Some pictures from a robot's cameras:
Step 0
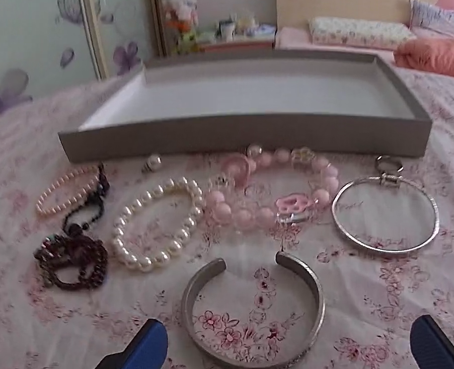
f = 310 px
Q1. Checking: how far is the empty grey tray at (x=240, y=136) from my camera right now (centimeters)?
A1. around 23.5 cm

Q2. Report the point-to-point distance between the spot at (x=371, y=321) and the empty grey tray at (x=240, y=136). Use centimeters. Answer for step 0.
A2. around 16.1 cm

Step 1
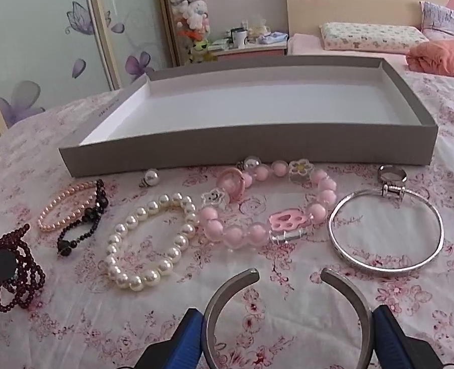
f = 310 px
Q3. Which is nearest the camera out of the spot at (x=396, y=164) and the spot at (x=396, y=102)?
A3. the spot at (x=396, y=164)

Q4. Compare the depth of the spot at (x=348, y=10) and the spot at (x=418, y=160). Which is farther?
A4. the spot at (x=348, y=10)

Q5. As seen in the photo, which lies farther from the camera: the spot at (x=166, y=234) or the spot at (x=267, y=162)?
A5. the spot at (x=267, y=162)

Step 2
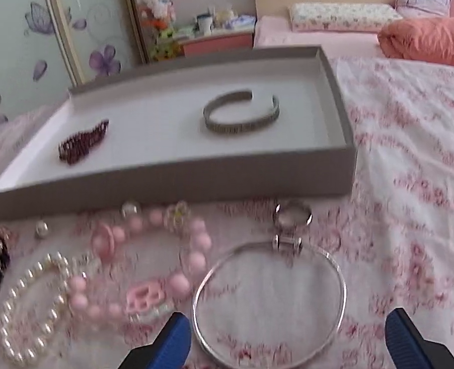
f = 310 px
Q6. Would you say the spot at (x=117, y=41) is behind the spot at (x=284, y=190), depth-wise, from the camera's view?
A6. yes

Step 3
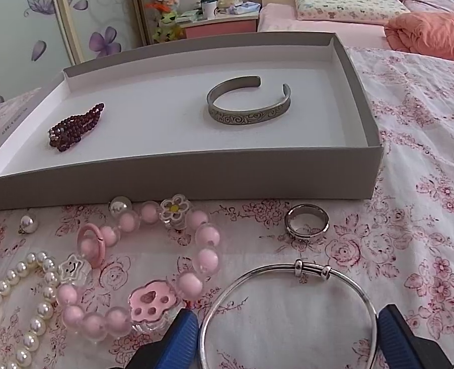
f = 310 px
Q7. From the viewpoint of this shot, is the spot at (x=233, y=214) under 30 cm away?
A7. yes

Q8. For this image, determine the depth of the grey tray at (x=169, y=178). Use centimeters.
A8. around 15.9 cm

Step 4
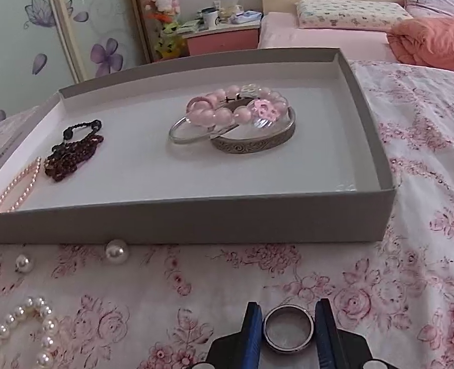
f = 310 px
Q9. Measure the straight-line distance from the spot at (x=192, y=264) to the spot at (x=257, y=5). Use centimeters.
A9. around 212.8 cm

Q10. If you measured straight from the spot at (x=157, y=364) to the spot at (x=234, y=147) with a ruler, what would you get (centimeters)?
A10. around 14.0 cm

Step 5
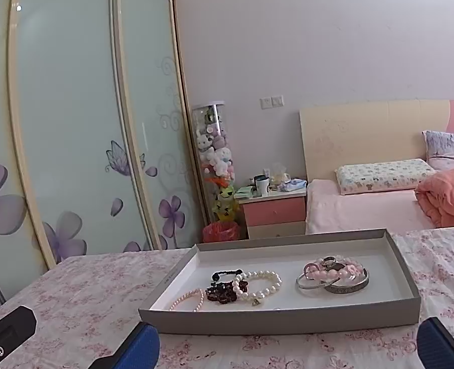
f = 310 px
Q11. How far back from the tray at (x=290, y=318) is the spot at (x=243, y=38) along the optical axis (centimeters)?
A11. around 200.0 cm

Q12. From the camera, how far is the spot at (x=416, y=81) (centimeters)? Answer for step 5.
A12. around 197.5 cm

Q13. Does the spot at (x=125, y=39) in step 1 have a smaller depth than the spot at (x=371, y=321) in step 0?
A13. no

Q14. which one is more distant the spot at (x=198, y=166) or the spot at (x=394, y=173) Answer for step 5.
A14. the spot at (x=198, y=166)

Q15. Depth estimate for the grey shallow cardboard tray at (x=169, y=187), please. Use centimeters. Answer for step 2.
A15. around 18.4 cm

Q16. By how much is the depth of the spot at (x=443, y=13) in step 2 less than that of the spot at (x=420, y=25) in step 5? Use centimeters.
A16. 40.3 cm

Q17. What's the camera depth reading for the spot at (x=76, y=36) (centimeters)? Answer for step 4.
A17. around 137.1 cm

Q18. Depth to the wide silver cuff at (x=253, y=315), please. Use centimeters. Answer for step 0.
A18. around 13.6 cm

